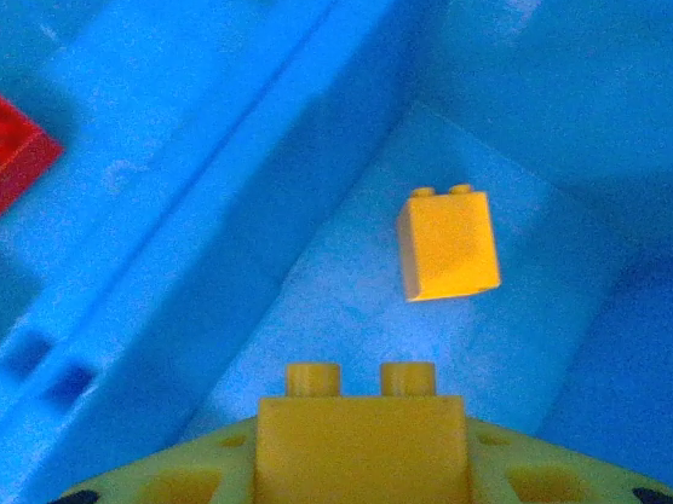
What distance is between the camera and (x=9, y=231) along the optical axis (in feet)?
0.705

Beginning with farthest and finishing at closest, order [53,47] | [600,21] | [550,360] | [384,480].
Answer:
[53,47]
[550,360]
[600,21]
[384,480]

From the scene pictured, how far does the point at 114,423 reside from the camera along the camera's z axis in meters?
0.119

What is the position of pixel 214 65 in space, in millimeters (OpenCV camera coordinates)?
(-59, -90, 232)

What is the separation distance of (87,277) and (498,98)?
16.4cm

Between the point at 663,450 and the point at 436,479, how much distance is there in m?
0.103

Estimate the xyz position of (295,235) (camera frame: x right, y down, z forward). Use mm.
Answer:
(-15, -6, 178)

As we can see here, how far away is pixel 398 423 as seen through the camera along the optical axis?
70 mm

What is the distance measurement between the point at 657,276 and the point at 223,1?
0.235 metres

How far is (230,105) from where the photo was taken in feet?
0.362

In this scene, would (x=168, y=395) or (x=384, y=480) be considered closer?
(x=384, y=480)

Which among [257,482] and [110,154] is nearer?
[257,482]

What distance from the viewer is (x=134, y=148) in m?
0.224

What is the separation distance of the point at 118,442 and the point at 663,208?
0.686ft

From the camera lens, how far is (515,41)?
16.3cm

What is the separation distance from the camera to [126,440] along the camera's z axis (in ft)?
0.449

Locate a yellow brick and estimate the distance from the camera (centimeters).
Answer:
(361, 447), 6.9 centimeters

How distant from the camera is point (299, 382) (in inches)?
2.98
